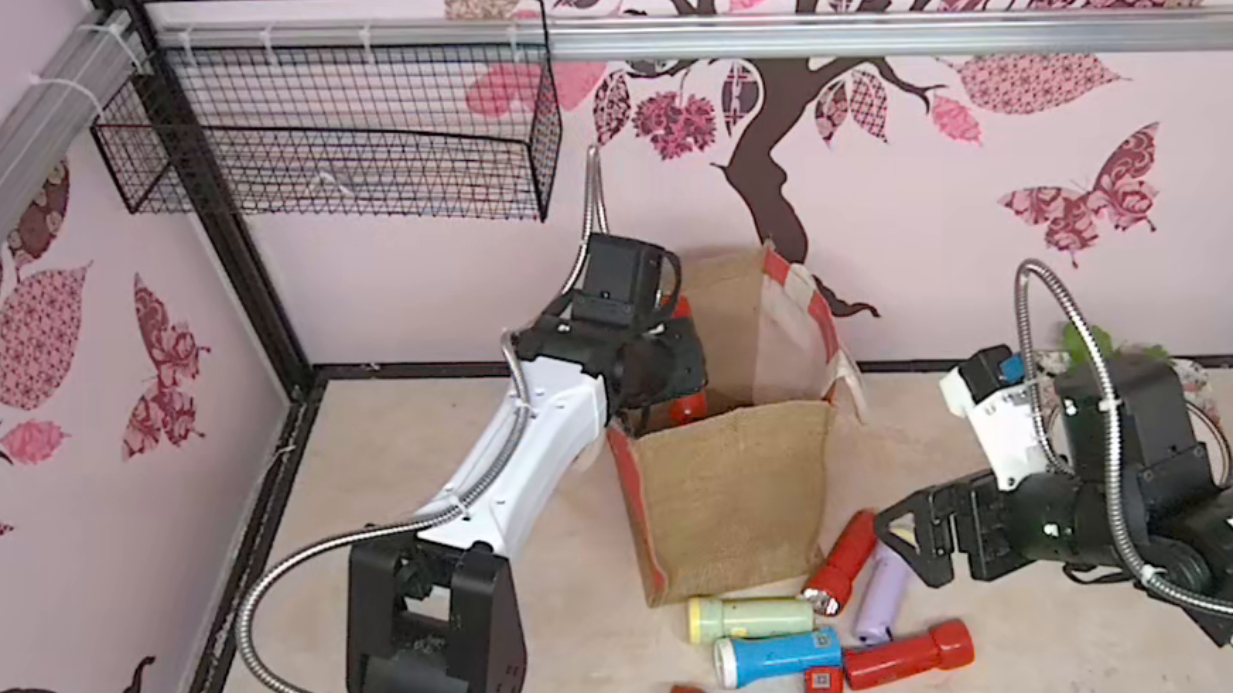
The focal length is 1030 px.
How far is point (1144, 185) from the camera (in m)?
1.122
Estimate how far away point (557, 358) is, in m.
0.722
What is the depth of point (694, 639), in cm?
97.2
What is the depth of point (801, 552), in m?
1.037
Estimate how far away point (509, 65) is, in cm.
94.0
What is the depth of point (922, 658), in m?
0.961
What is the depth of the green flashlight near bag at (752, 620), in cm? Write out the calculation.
Edge pixels: (689, 620), (816, 620)
Actual size ~ 12.2 cm
Size in the image = 816 - 689 = 127 px
Distance = focal length * actual size / size in the image = 1030 * 12.2 / 127 = 98.9 cm
